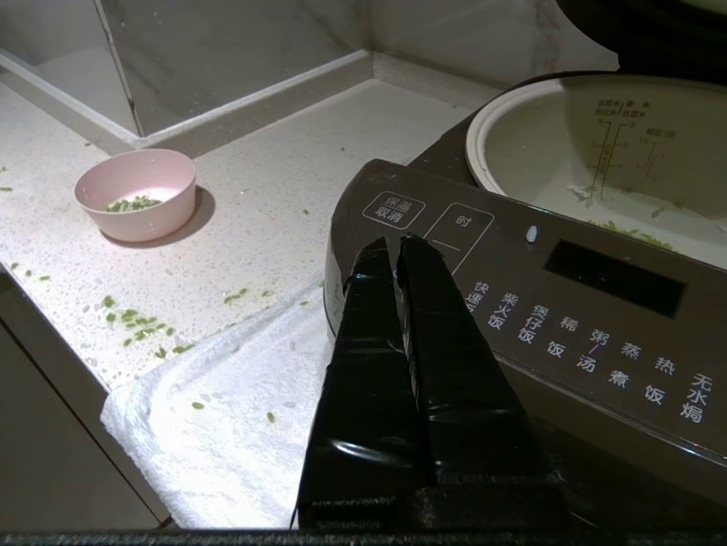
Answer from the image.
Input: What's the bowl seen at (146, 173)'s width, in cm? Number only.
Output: 12.2
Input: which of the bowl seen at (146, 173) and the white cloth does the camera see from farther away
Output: bowl
